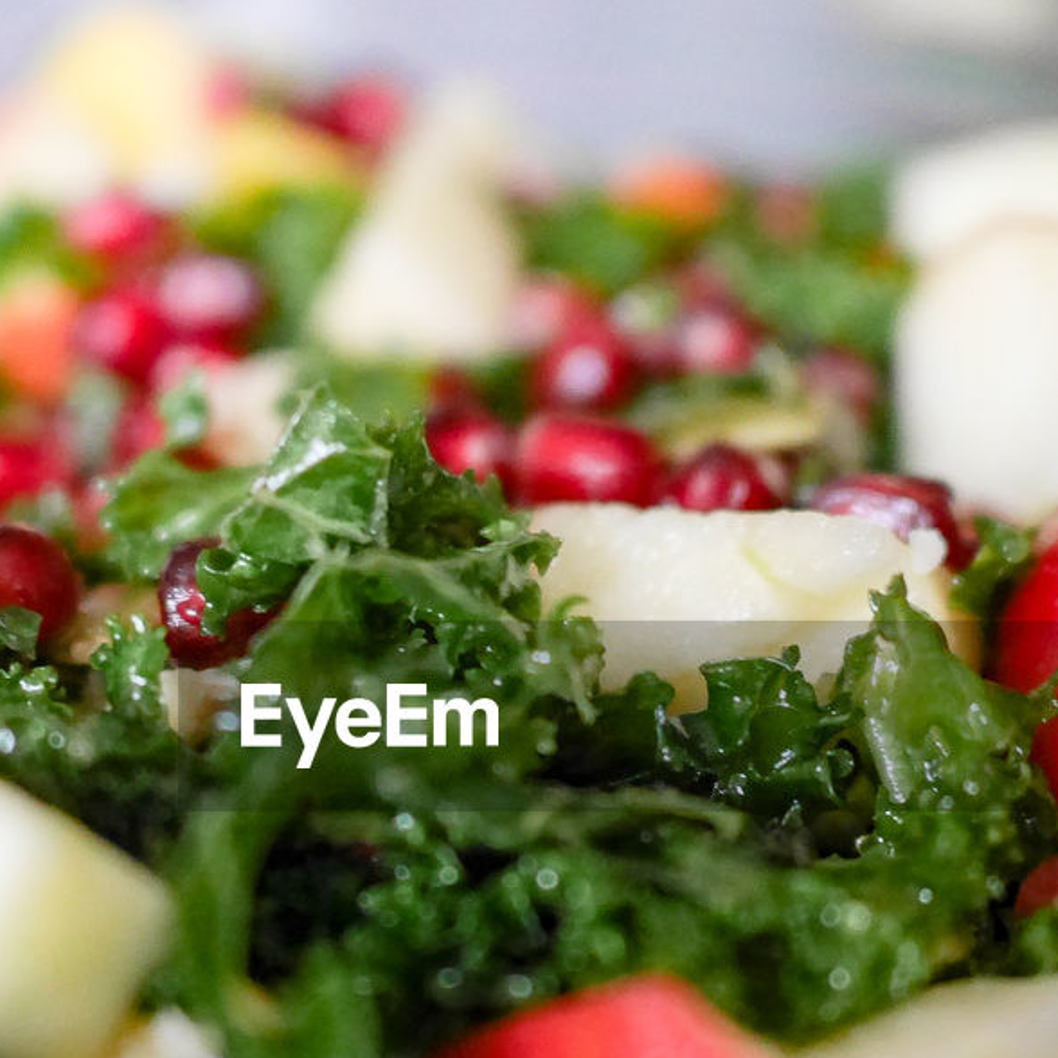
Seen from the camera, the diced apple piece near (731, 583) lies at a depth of seven inches.
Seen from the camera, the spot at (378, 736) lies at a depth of six inches.
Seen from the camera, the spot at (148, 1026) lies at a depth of six inches.
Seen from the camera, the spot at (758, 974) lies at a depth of six inches.
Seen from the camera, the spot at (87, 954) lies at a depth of six inches.
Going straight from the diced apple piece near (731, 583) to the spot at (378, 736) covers one inch.
